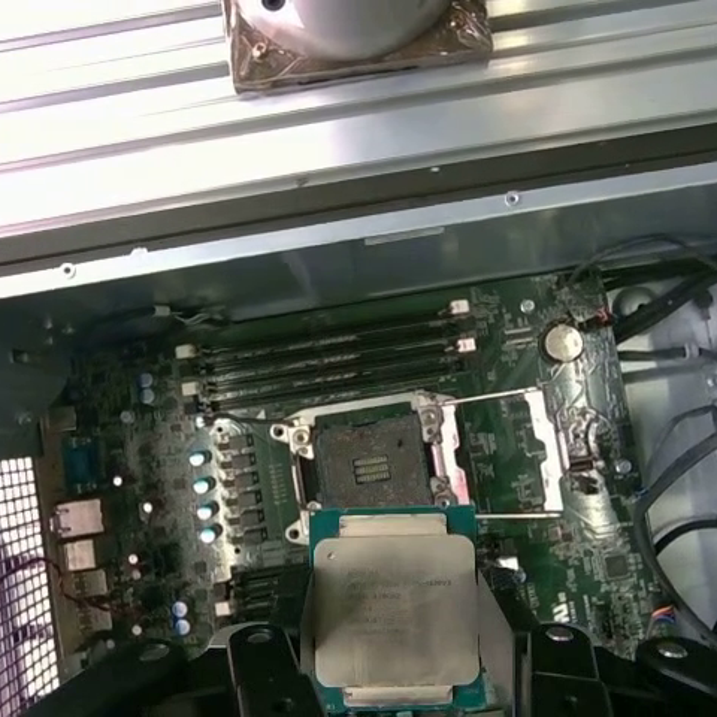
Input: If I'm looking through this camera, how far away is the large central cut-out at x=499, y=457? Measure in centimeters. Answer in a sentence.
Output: From where the picture was taken, the large central cut-out at x=499, y=457 is about 32.1 cm away.
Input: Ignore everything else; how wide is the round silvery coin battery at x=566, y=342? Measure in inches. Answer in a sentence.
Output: The round silvery coin battery at x=566, y=342 measures 0.8 in across.
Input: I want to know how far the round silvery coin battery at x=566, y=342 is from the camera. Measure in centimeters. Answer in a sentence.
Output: From where the picture was taken, the round silvery coin battery at x=566, y=342 is about 32.0 cm away.
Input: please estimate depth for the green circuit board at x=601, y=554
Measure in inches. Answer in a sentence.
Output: The camera sees the green circuit board at x=601, y=554 at a depth of 12.4 in.
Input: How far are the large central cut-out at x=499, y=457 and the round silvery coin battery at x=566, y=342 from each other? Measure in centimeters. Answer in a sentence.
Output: The distance from the large central cut-out at x=499, y=457 to the round silvery coin battery at x=566, y=342 is 7.2 cm.
